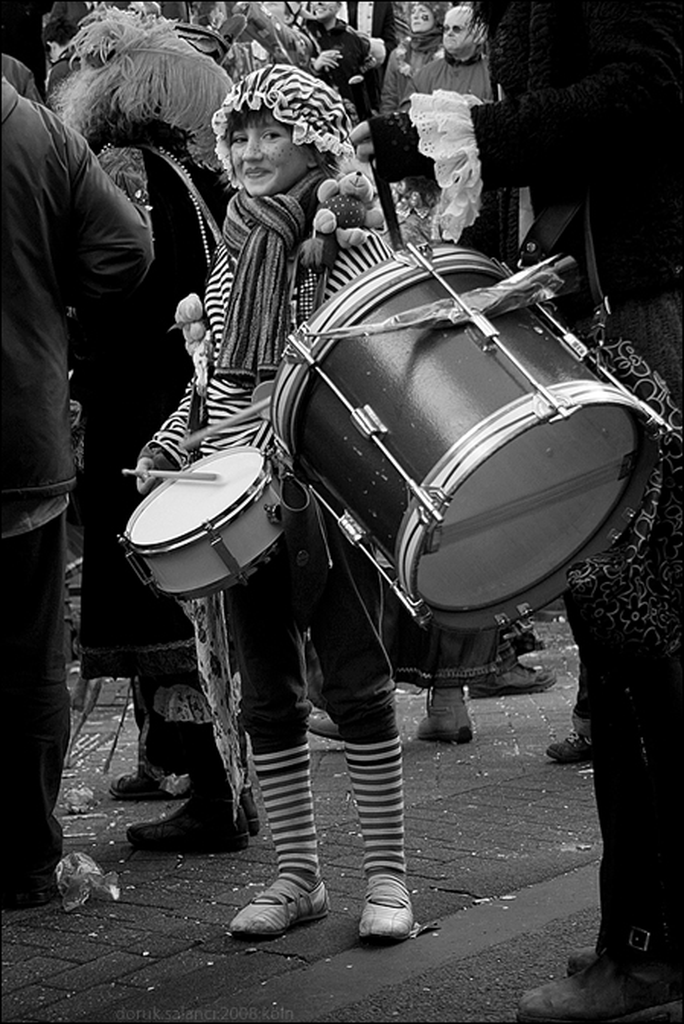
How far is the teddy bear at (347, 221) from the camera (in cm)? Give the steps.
Edge pixels: (329, 178), (329, 271)
Physical size ≈ 20.5 cm
Size in the image = 271 - 178 = 93 px
Focal length ≈ 1580 px
Depth = focal length × physical size / size in the image = 1580 × 20.5 / 93 = 348.3 cm
